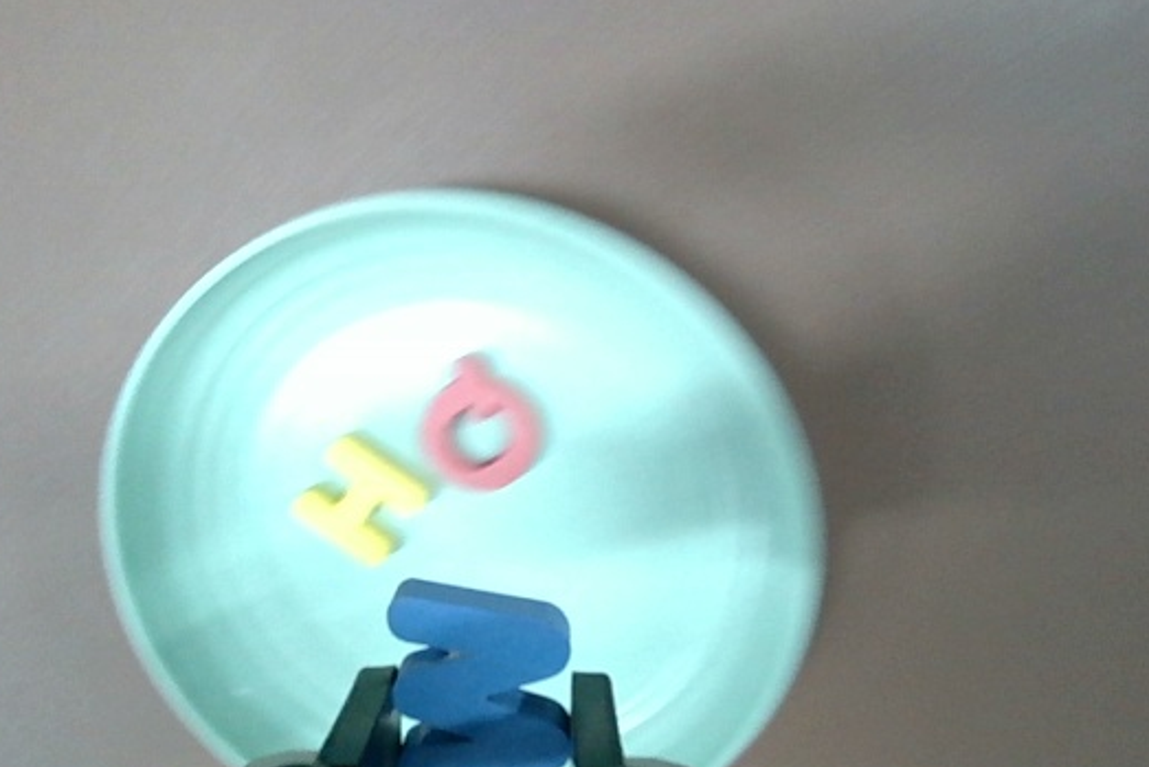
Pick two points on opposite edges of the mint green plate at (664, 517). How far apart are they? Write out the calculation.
Physical size ~ 19.7 cm
Edges: (104, 471), (816, 491)
Apparent size = sqrt((816 - 104)**2 + (491 - 471)**2) = 712 px
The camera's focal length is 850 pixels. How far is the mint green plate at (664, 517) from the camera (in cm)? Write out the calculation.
Distance = focal length * physical size / apparent size = 850 * 19.7 / 712 = 23.5 cm
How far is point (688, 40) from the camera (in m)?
0.217
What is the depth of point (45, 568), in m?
0.285
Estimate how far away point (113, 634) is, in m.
0.290
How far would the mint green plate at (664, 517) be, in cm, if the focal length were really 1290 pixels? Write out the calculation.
Distance = focal length * physical size / apparent size = 1290 * 19.7 / 712 = 35.7 cm
